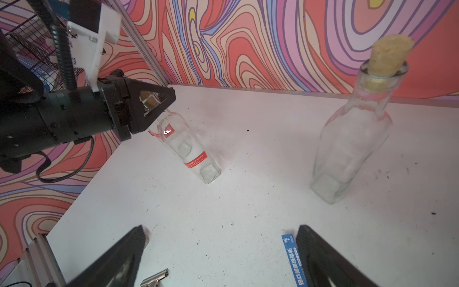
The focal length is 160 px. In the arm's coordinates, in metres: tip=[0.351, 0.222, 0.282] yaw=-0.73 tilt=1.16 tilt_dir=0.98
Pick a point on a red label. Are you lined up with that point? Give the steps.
Red label: pixel (196, 160)
Spot straight below the gripper: (267, 266)
Error right in the image ≈ -0.114 m
Error up in the image ≈ 0.174 m
Image right, in the arm's axes = (cos(yaw), sin(yaw)) = (cos(-0.73), sin(-0.73)) = (0.745, -0.667)
Image up, in the arm's axes = (-sin(yaw), cos(yaw)) = (0.667, 0.745)
Move = error right × image right + error up × image up = -0.114 × (0.745, -0.667) + 0.174 × (0.667, 0.745) = (0.031, 0.206) m
New position = tip + move = (0.351, 0.222) + (0.031, 0.206) = (0.382, 0.428) m
Distance to move = √(0.031² + 0.206²) = 0.208 m
Lined up (within 0.02 m)? 0.208 ≥ 0.02, so no
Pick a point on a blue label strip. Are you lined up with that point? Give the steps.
Blue label strip: pixel (293, 258)
Spot straight below the gripper: (267, 266)
Error right in the image ≈ 0.048 m
Error up in the image ≈ 0.011 m
Image right, in the arm's axes = (cos(yaw), sin(yaw)) = (cos(-0.73), sin(-0.73)) = (0.745, -0.667)
Image up, in the arm's axes = (-sin(yaw), cos(yaw)) = (0.667, 0.745)
Move = error right × image right + error up × image up = 0.048 × (0.745, -0.667) + 0.011 × (0.667, 0.745) = (0.043, -0.024) m
New position = tip + move = (0.351, 0.222) + (0.043, -0.024) = (0.394, 0.198) m
Distance to move = √(0.043² + (-0.024)²) = 0.049 m
Lined up (within 0.02 m)? 0.049 ≥ 0.02, so no
